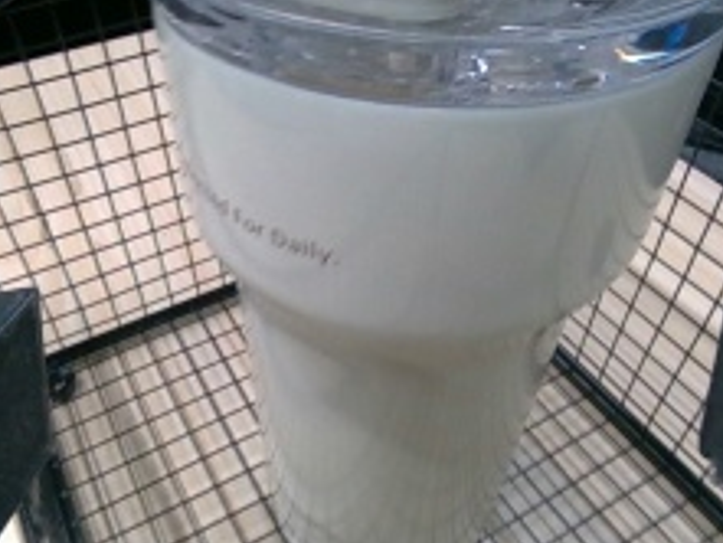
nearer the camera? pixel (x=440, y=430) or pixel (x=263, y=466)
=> Pixel (x=440, y=430)
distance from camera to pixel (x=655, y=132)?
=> 0.109 m
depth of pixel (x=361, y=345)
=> 0.130 m
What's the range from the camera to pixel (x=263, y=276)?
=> 0.126 m
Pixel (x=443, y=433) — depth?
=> 0.163 m
